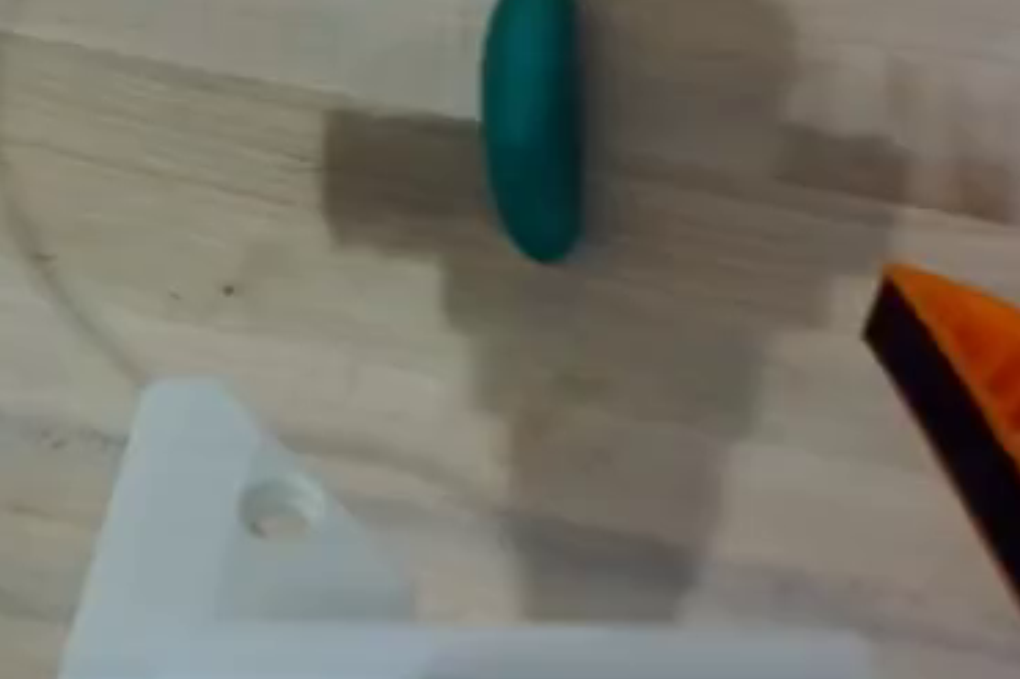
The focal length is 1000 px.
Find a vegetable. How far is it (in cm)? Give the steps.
Pixel: (531, 105)
Edges: (479, 109), (584, 109)
Size in the image = 584 − 479 = 105 px
Real size ≈ 3.2 cm
Depth = focal length × real size / size in the image = 1000 × 3.2 / 105 = 30.5 cm
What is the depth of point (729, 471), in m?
0.36
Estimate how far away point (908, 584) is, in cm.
36.2
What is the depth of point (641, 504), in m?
0.36
